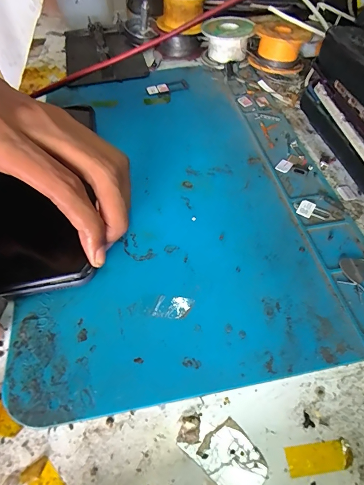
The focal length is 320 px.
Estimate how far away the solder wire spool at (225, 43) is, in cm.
32.4
